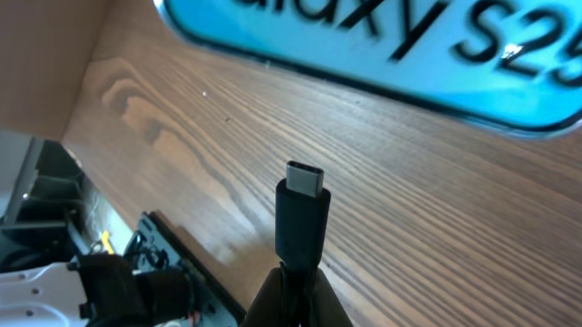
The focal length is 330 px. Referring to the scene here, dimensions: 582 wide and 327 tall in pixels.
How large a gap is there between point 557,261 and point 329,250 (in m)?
0.19

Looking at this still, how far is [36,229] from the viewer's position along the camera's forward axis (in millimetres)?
2349

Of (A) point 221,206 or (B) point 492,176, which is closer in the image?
(B) point 492,176

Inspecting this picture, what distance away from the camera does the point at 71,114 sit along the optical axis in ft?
2.42

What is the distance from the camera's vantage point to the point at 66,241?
249.8 centimetres

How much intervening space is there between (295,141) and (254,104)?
0.283 ft

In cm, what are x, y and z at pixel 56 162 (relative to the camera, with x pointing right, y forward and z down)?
(-168.6, 238.2, -0.4)

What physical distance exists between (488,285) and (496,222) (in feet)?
0.17

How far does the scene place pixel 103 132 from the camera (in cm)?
65.1

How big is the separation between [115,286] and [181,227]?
161 millimetres

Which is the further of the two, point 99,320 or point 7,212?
point 7,212

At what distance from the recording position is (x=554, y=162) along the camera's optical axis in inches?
9.67

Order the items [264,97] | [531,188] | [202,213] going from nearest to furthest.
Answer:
[531,188] < [264,97] < [202,213]

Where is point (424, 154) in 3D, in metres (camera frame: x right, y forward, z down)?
(0.123, 0.301, -0.008)

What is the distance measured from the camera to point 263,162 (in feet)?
1.34

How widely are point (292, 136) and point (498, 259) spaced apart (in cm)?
23.7

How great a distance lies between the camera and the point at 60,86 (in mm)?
689

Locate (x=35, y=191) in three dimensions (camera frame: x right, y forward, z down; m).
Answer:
(-1.825, 2.365, 0.199)

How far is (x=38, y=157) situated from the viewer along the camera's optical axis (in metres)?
2.29

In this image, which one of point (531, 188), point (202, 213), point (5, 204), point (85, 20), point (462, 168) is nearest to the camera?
point (531, 188)

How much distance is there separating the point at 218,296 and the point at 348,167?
222mm

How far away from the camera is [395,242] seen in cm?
30.7

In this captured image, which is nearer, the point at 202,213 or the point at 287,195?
the point at 287,195
